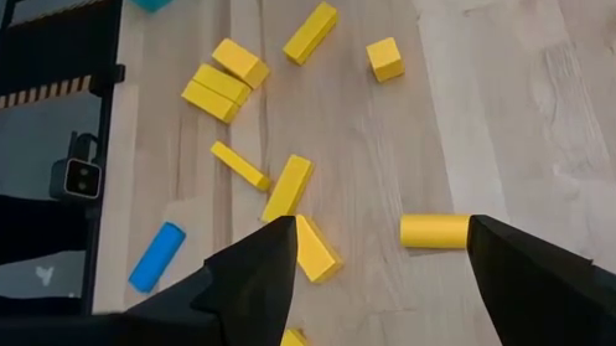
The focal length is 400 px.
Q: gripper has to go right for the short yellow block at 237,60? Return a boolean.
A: False
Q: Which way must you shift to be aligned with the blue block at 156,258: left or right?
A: Left
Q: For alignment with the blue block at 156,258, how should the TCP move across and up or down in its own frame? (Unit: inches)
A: Left: 8.6 inches, down: 7.7 inches
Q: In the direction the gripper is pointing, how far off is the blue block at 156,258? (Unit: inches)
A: Approximately 10.9 inches
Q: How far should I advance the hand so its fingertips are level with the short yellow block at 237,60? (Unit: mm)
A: Approximately 381 millimeters
